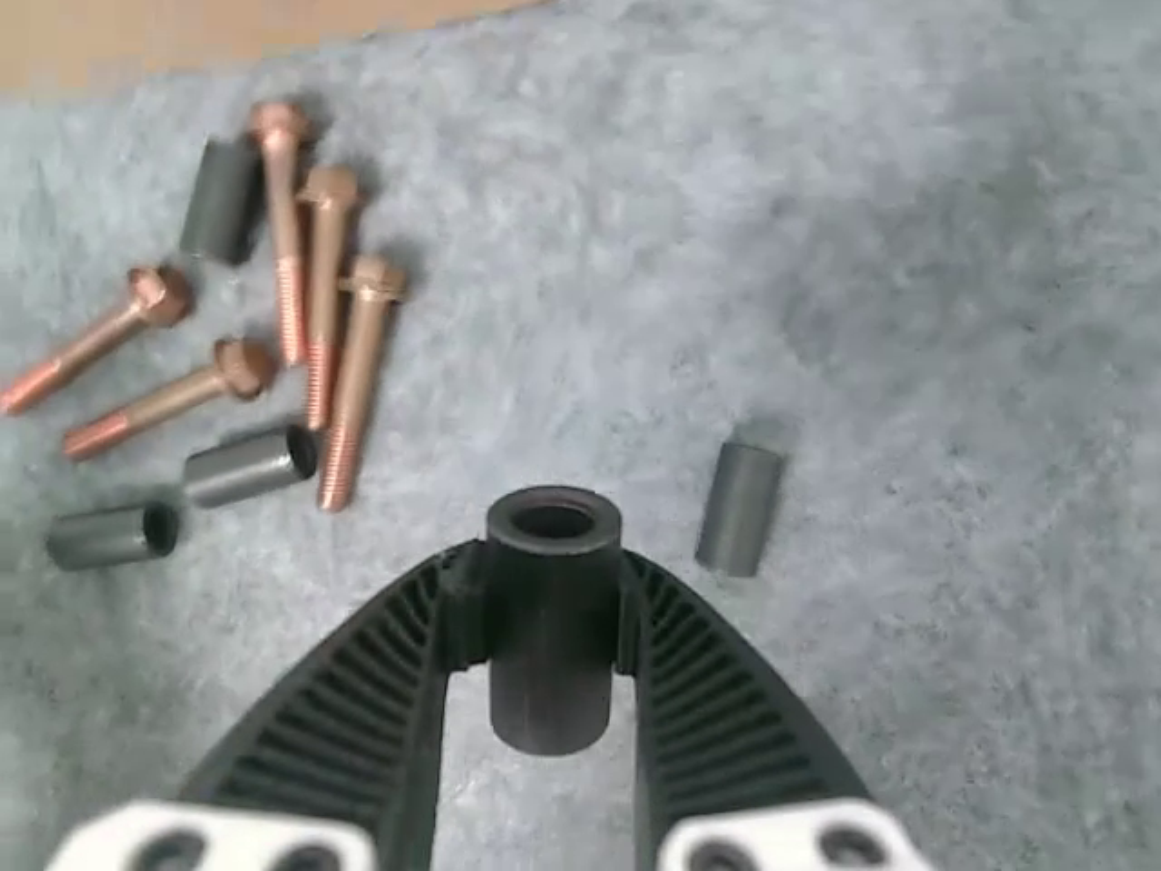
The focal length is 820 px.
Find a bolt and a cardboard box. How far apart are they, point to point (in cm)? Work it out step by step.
Bolt: at (243, 367), depth: about 23.9 cm
Cardboard box: at (58, 44), depth: about 22.1 cm
Gap across the image: about 9.7 cm
Depth gap = 23.9 - 22.1 = 1.8 cm
Distance = sqrt(gap across the image^2 + depth gap^2) = sqrt(9.7^2 + 1.8^2) = 9.9 cm
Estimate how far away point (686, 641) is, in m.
0.110
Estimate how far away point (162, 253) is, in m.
0.259
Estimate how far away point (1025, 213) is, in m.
0.220
